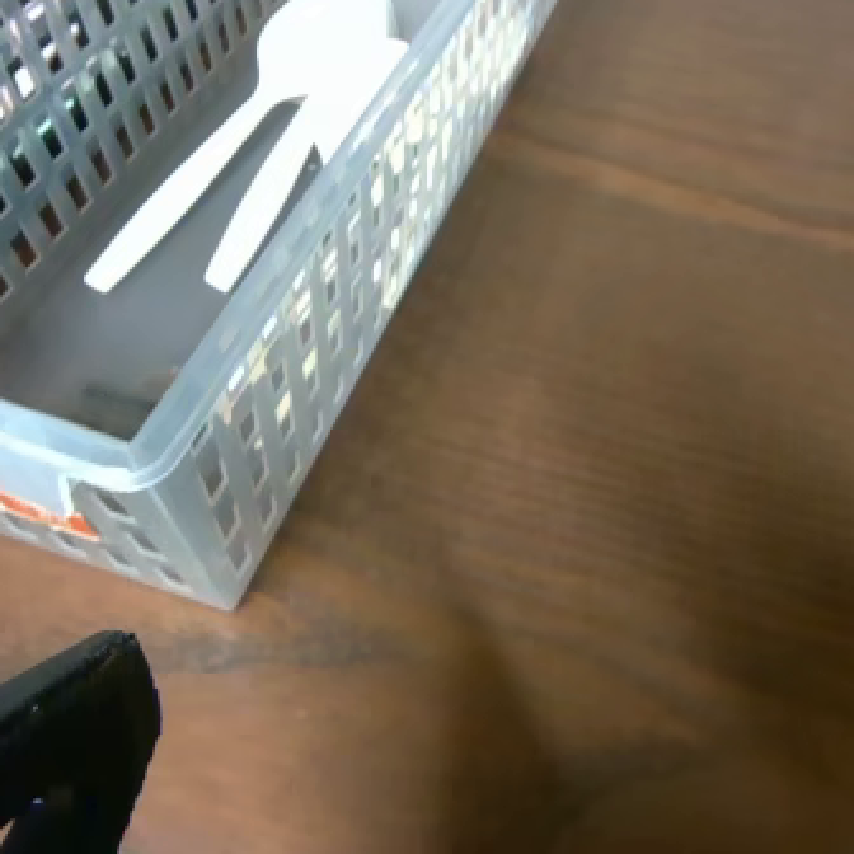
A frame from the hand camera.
State the distance between the gripper fingertips and the white plastic spoon at (326, 118).
=> 258 mm
